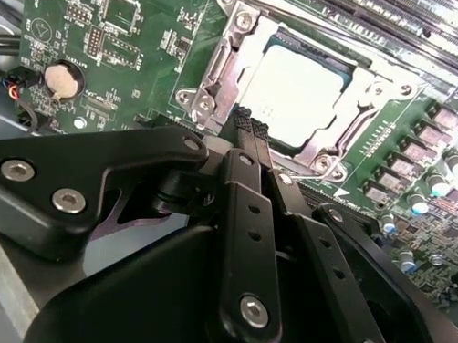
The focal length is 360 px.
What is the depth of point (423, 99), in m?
0.17
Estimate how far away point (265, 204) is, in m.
0.10
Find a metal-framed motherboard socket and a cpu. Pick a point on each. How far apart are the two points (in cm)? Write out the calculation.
Metal-framed motherboard socket: pixel (224, 53), depth ≈ 17.2 cm
Cpu: pixel (293, 94), depth ≈ 17.3 cm
Gap in the image plane ≈ 3.8 cm
Depth gap = 17.3 − 17.2 = 0.1 cm
Straight-line distance = √(gap in the image plane² + depth gap²) = √(3.8² + 0.1²) = 3.8 cm
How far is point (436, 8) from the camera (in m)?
0.15
